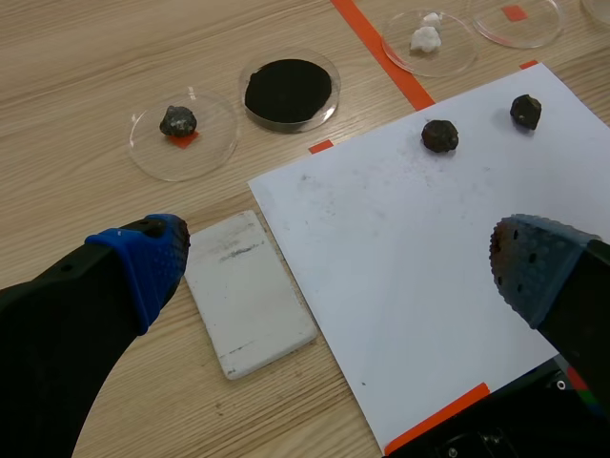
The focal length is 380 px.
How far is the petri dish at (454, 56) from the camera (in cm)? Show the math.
Physical size ~ 9.0 cm
Opposite edges: (382, 39), (476, 46)
Size in the image = sqrt((476 - 382)**2 + (46 - 39)**2) = 94 px
Depth = focal length * physical size / size in the image = 380 * 9.0 / 94 = 36.4 cm
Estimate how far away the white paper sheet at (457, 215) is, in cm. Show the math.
Physical size ~ 21.1 cm
Opposite edges: (408, 116), (532, 367)
Size in the image = sqrt((532 - 408)**2 + (367 - 116)**2) = 280 px
Depth = focal length * physical size / size in the image = 380 * 21.1 / 280 = 28.6 cm
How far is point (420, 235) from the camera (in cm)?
27.5
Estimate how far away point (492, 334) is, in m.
0.246
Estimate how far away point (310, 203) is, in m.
0.285
